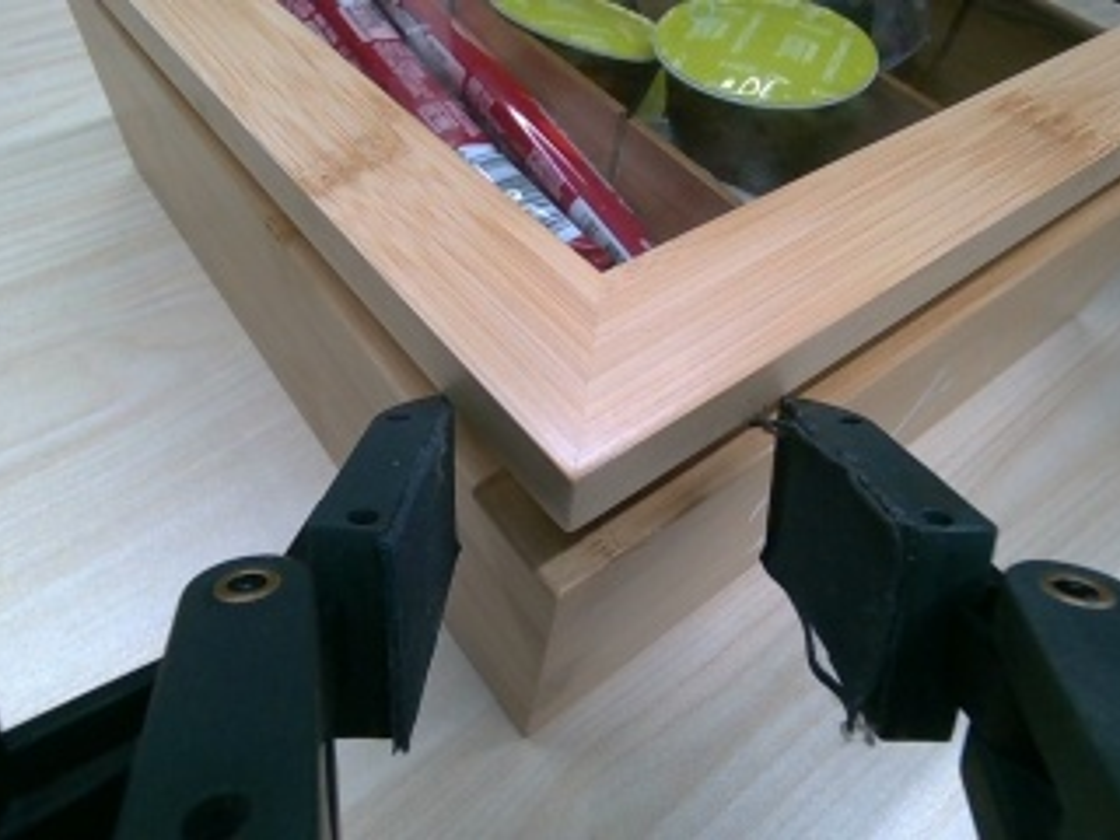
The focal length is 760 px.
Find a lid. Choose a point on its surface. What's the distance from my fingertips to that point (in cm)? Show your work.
Where the fingertips would meet: pixel (617, 470), depth ≈ 11.4 cm
Lid: pixel (761, 54), depth ≈ 17.6 cm
Ahead = object depth − fingertip depth = 17.6 − 11.4 = 6.2 cm
Right of the fingertips ≈ 3.9 cm
Down from the fingertips ≈ -9.3 cm
Straight-line distance = √(ahead² + right² + down²) = √(6.2² + 3.9² + (-9.3)²) = 11.8 cm
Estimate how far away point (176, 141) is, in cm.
18.2
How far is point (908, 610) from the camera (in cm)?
7.3
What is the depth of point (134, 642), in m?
0.166
